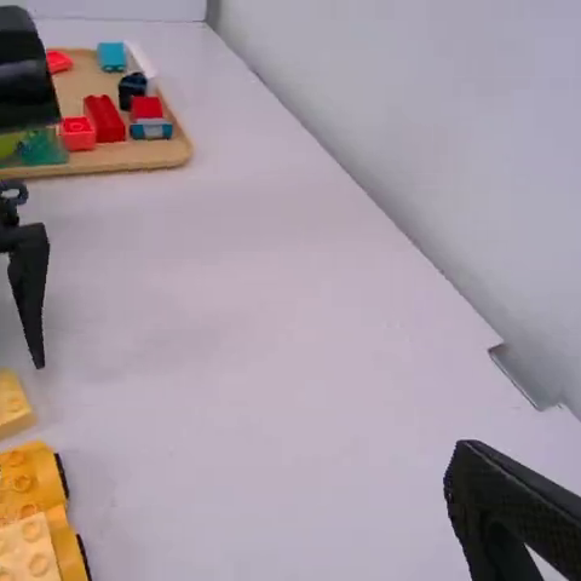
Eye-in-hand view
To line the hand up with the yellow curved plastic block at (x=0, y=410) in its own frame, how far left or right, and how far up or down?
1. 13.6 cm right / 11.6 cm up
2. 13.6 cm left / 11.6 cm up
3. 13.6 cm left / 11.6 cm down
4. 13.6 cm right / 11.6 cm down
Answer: 3.
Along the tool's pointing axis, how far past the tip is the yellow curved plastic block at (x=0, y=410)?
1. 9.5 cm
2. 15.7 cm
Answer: 2.
